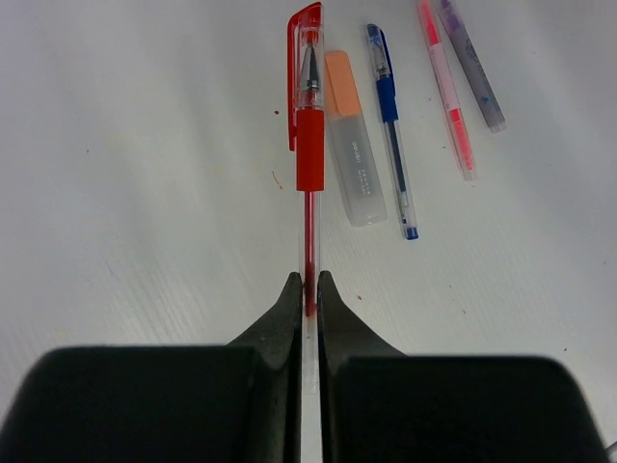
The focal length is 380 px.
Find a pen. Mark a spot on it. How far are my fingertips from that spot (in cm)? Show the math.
Where the fingertips would meet: pixel (309, 280), depth ≈ 14.9 cm
Pen: pixel (378, 47), depth ≈ 26.1 cm
Ahead = object depth - fingertip depth = 26.1 - 14.9 = 11.2 cm
Right of the fingertips ≈ 4.6 cm
Down from the fingertips ≈ -14.7 cm
Straight-line distance = sqrt(ahead^2 + right^2 + down^2) = sqrt(11.2^2 + 4.6^2 + (-14.7)^2) = 19.0 cm
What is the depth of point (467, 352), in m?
0.28
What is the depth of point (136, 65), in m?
0.23
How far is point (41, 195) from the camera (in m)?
0.22
